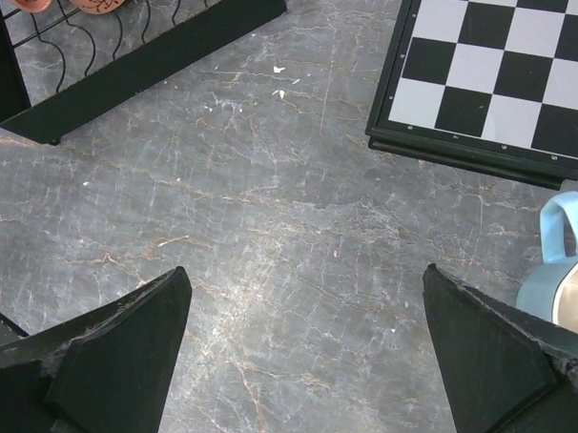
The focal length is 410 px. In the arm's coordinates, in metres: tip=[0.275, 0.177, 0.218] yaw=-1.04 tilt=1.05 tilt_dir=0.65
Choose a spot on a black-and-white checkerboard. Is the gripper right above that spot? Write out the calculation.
Black-and-white checkerboard: pixel (498, 85)
Going straight down, the gripper lands at: (358, 286)
Gap right in the picture: about 0.112 m
Gap up in the picture: about 0.150 m
Picture right, in the arm's axes = (cos(yaw), sin(yaw)) = (cos(-1.04), sin(-1.04)) = (0.506, -0.862)
Picture up, in the arm's axes = (-sin(yaw), cos(yaw)) = (0.862, 0.506)
Move = gap right * picture right + gap up * picture up = 0.112 * (0.506, -0.862) + 0.150 * (0.862, 0.506) = (0.186, -0.021) m
Goal = tip + move = (0.275, 0.177) + (0.186, -0.021) = (0.461, 0.156) m
Distance to move = sqrt(0.186^2 + (-0.021)^2) = 0.187 m
Lined up (within 0.02 m)? 0.187 >= 0.02, so no
